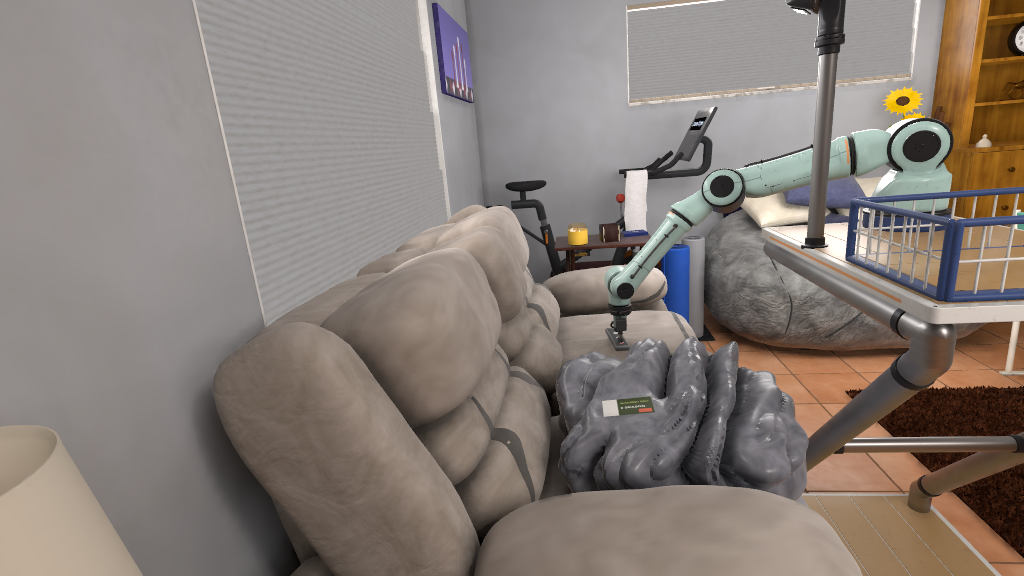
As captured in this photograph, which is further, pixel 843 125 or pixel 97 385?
pixel 843 125

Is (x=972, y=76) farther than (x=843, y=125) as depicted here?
No

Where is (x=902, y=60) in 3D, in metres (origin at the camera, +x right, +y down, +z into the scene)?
(2.471, -1.439, 3.259)

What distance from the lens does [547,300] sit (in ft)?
6.492

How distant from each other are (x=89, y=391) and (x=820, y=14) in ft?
4.576

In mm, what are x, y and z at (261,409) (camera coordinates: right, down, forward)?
(-366, 178, 753)

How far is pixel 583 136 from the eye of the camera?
3.590 meters

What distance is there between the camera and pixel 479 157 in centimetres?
371.2

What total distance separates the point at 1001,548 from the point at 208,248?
221.0 cm

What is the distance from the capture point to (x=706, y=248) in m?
3.180

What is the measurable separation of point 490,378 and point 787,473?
595 millimetres

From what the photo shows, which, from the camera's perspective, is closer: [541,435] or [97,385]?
[97,385]

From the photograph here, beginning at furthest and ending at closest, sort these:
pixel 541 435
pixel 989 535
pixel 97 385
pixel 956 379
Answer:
pixel 956 379 → pixel 989 535 → pixel 541 435 → pixel 97 385

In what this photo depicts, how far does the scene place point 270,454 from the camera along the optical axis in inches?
30.37

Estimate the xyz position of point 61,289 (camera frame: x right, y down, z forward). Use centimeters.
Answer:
(-59.5, 0.2, 68.0)

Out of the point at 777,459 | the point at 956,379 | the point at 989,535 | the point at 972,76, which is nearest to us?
the point at 777,459

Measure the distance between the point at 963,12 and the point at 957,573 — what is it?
3.268 m

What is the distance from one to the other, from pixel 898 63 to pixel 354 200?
11.686ft

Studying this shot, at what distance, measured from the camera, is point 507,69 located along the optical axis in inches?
138.88

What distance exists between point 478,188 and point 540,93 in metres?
0.775

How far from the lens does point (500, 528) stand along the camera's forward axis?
33.19 inches

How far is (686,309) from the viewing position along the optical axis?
9.595ft

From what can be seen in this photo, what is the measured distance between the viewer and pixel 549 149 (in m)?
3.641
